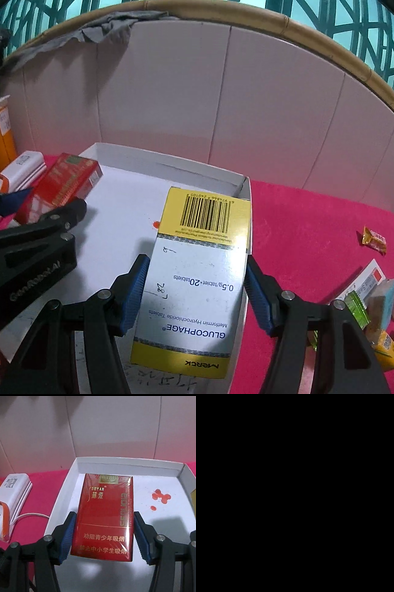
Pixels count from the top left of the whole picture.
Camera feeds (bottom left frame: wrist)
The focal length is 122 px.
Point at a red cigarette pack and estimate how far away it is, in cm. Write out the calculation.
Location: (105, 517)
Opposite edges: (76, 515), (133, 519)
Size in the image = √((133 - 76)² + (519 - 515)²) = 57 px
Actual size ≈ 5.1 cm
Distance from the camera = focal length · actual size / size in the image = 122 · 5.1 / 57 = 10.9 cm
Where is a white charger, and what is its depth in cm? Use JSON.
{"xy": [6, 501], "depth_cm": 16.8}
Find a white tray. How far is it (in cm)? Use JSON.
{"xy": [187, 475], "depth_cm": 22.6}
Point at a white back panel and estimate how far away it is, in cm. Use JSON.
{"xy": [115, 414], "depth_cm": 22.0}
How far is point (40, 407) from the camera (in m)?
0.19
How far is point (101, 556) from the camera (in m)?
0.09
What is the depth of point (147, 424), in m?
0.23
